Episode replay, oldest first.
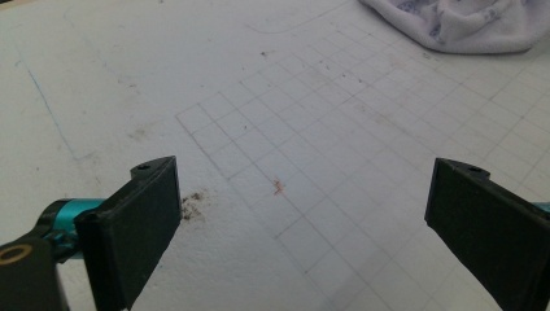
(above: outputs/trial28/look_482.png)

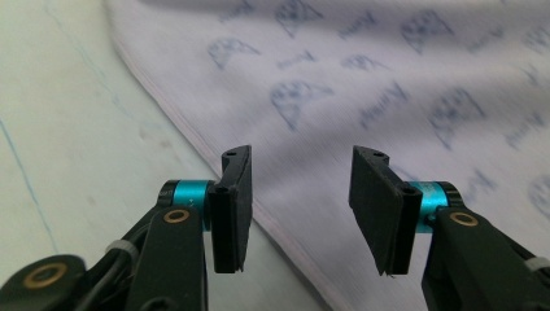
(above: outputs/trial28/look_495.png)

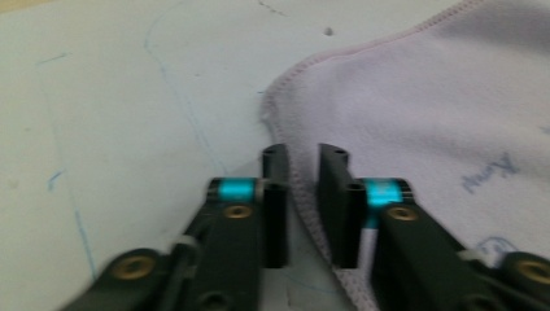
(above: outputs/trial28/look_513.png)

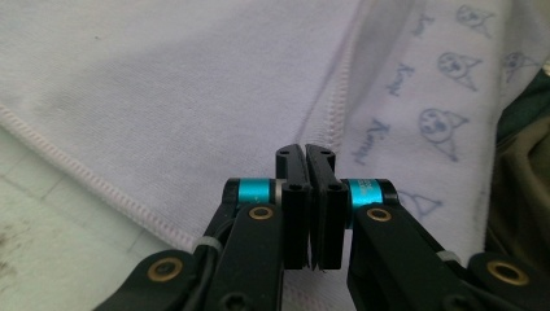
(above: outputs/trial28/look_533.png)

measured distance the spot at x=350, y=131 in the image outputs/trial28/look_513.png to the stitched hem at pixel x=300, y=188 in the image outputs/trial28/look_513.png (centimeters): 3.4
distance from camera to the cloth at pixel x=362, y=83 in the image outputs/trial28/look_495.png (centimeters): 15.2
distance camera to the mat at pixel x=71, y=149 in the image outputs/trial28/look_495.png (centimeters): 14.0
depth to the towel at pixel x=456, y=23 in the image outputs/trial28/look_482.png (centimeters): 25.6
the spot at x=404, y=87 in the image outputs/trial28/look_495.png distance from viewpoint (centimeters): 15.0
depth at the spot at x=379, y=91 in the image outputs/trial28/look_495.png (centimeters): 14.7
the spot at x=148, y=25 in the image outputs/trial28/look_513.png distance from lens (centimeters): 15.6
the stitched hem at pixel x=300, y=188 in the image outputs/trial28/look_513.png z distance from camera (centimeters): 9.5
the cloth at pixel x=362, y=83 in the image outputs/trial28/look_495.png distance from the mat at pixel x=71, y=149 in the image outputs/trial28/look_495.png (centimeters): 15.4
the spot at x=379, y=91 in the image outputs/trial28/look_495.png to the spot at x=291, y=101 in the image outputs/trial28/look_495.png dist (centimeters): 4.7
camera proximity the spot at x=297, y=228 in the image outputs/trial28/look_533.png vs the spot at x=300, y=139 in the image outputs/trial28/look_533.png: spot at x=297, y=228 in the image outputs/trial28/look_533.png
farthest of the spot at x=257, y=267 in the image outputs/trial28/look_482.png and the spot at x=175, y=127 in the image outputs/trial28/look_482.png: spot at x=175, y=127 in the image outputs/trial28/look_482.png
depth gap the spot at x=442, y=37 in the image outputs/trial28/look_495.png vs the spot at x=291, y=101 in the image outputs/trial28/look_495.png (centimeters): 3.0
